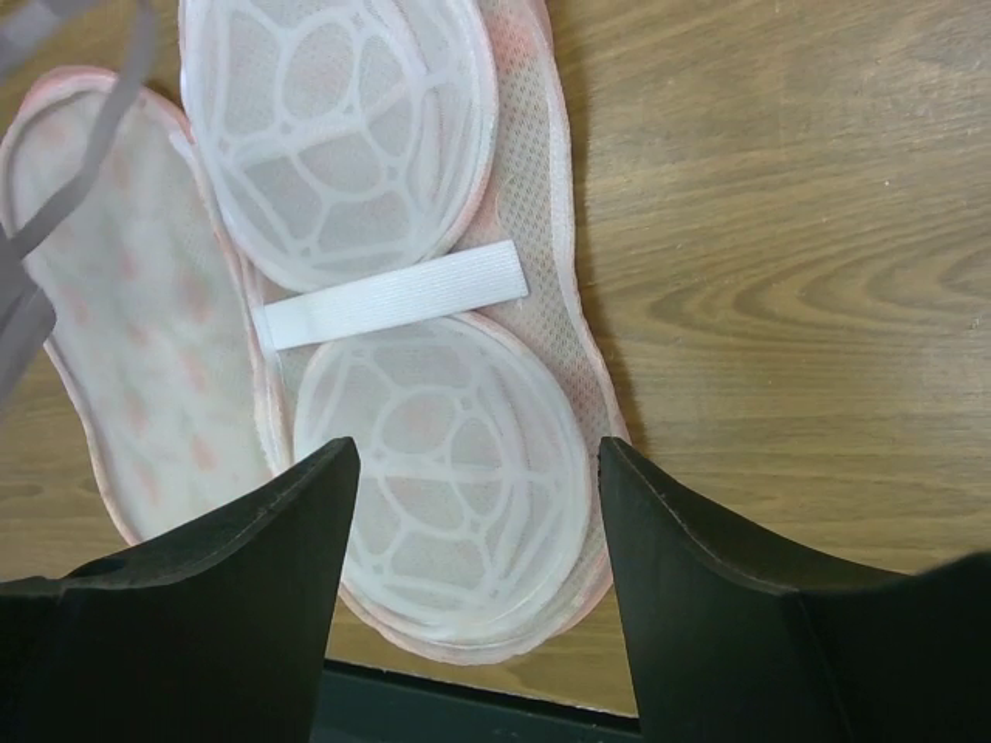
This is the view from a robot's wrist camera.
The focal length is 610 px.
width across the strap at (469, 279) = 2 centimetres.
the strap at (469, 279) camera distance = 23 centimetres.
